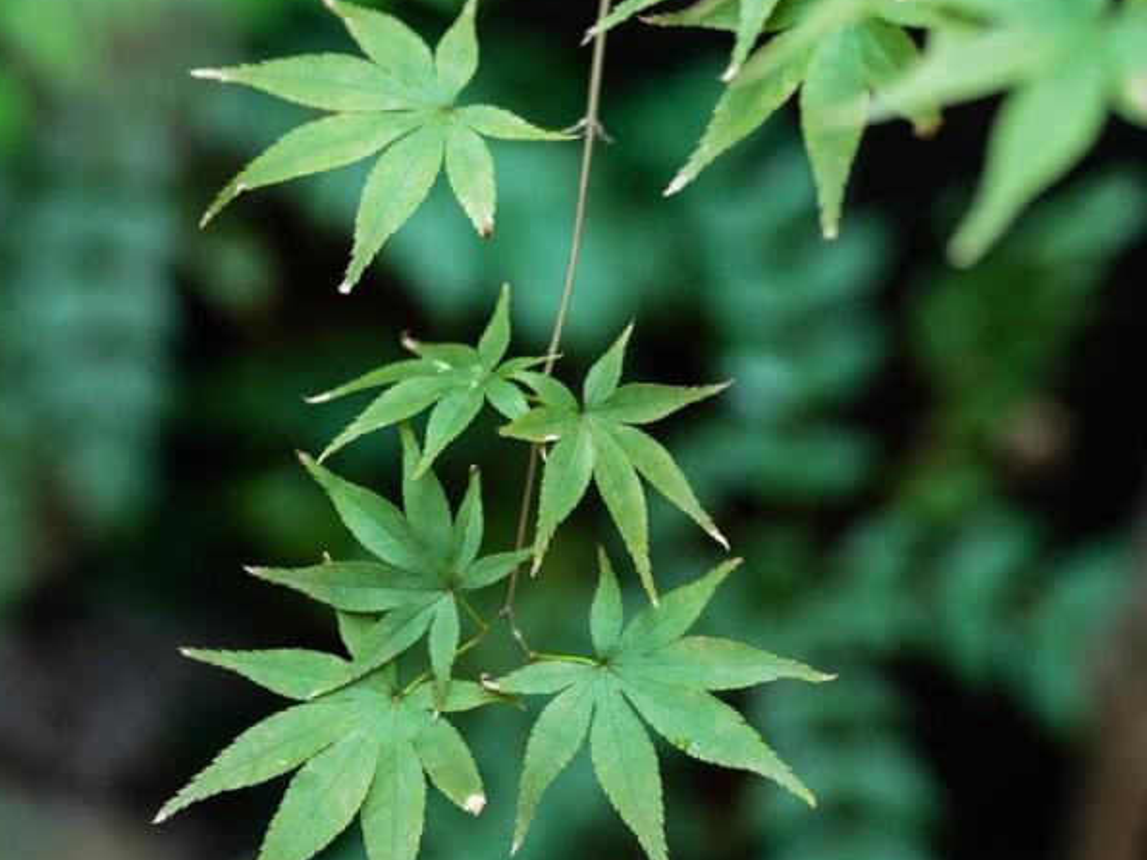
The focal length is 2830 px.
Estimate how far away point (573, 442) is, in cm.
37.9
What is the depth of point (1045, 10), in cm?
31.7
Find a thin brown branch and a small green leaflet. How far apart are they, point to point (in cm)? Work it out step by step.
Thin brown branch: at (577, 236), depth: about 37.8 cm
Small green leaflet: at (384, 126), depth: about 39.2 cm
Difference in the image plane: about 3.0 cm
Depth difference = 39.2 - 37.8 = 1.4 cm
Total distance = sqrt(difference in the image plane^2 + depth difference^2) = sqrt(3.0^2 + 1.4^2) = 3.3 cm
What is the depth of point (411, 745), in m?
0.382
